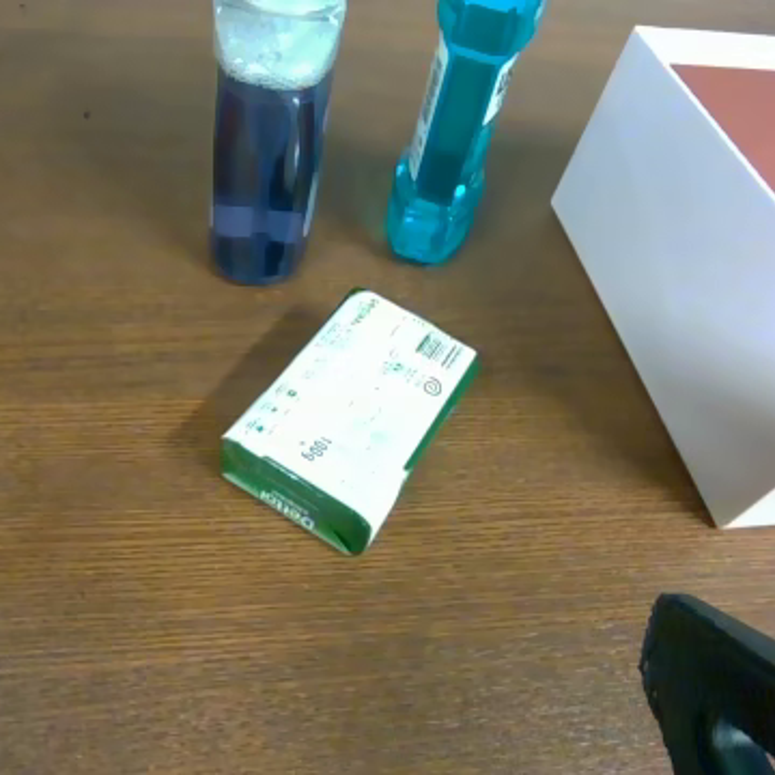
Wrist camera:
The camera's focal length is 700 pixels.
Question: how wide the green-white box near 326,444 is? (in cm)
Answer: roughly 5.4 cm

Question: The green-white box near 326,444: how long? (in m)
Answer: It's 0.088 m long.

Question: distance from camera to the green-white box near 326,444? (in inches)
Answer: 8.9 in from the camera.

